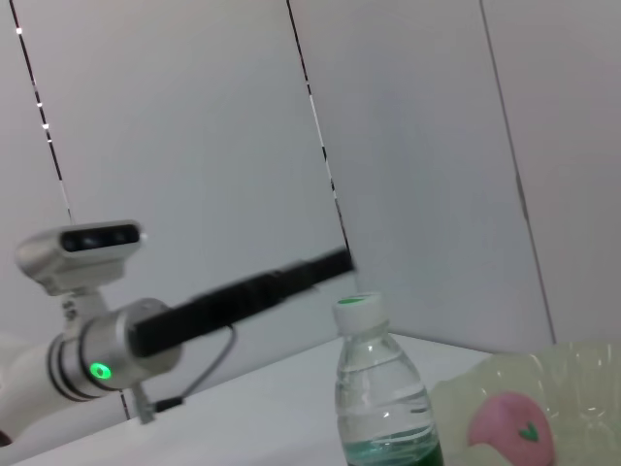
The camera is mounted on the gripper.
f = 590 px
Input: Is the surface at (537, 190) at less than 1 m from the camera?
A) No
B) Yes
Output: B
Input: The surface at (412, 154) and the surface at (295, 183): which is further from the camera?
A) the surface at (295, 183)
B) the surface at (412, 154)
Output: A
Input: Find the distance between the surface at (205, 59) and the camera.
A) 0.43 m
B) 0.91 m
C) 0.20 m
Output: B
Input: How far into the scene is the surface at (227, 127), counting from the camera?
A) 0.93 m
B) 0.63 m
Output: A
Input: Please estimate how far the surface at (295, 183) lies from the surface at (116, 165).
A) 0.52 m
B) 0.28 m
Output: B
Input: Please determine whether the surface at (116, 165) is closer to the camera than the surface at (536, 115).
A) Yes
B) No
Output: B
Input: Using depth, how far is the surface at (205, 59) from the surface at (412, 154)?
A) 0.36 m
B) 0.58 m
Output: A
